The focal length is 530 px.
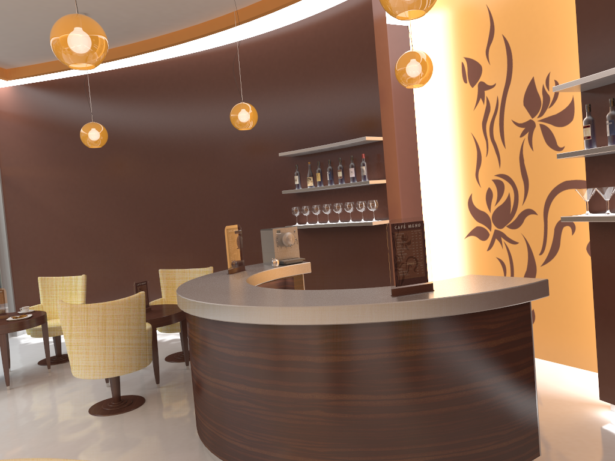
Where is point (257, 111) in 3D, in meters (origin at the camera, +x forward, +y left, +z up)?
(6.73, 0.63, 1.50)

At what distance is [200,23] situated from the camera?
6.62 metres

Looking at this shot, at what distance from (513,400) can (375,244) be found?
9.75 ft

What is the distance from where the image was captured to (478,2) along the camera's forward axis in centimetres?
527

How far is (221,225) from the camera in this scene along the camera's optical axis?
7.15m

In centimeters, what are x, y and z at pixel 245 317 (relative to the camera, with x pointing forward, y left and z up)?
(296, 34, -49)

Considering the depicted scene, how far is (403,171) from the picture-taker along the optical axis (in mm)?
6737

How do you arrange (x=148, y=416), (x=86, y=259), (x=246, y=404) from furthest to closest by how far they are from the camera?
(x=86, y=259), (x=148, y=416), (x=246, y=404)

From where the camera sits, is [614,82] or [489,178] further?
[489,178]

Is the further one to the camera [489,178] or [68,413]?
[489,178]

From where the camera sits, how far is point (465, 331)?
2.81 meters

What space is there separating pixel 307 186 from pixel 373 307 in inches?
142

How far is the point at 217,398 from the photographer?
3.29 meters

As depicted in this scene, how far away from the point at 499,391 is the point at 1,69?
798cm

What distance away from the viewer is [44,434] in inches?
166

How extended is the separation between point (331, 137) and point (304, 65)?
95 centimetres

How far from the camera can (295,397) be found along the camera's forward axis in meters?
2.91

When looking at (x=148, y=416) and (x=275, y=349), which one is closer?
(x=275, y=349)

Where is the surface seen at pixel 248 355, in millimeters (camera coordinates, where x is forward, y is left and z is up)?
(3049, 339, -717)

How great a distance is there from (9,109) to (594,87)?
310 inches

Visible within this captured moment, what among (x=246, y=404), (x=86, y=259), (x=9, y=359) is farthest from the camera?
(x=86, y=259)

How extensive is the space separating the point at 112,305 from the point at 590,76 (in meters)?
3.83

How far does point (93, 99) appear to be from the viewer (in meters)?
7.70
